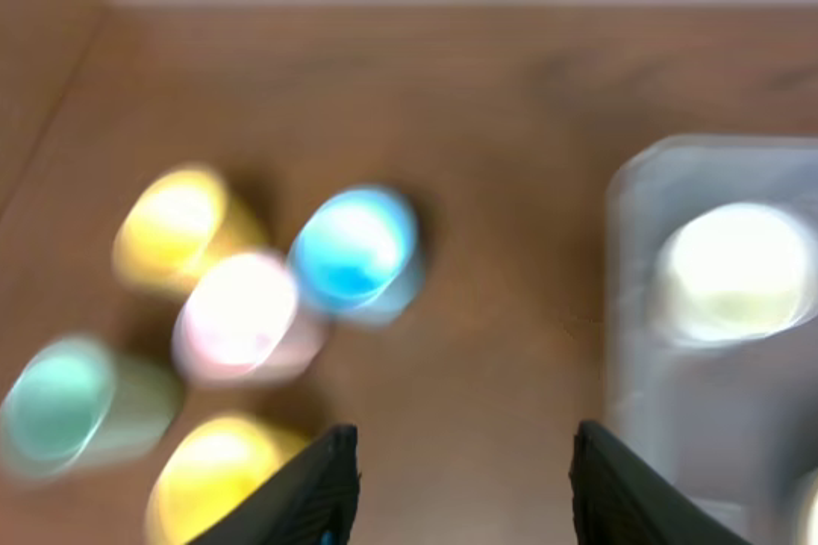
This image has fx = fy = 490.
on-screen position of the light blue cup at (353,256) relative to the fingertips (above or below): Above
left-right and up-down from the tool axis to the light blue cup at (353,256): Left by 8 cm / down by 8 cm
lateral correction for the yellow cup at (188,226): Left by 21 cm
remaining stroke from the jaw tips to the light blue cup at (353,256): 27 cm
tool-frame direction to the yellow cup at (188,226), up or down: Down
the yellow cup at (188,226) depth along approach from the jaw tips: 29 cm
